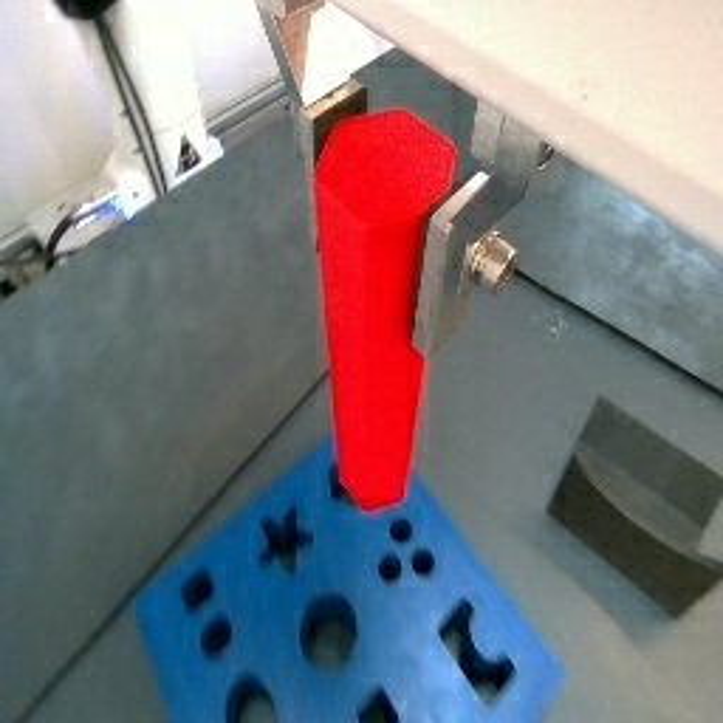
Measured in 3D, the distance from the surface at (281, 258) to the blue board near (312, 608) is 27.2 cm.
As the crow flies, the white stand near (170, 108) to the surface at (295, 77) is 47.6 cm.
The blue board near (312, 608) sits 34.4 cm from the camera.
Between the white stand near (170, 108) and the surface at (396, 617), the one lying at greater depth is the white stand near (170, 108).
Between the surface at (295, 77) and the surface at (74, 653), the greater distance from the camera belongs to the surface at (74, 653).
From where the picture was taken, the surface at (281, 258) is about 48.3 cm away.
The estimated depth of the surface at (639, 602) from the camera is 38.0 cm.
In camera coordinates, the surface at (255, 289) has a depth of 46.5 cm.
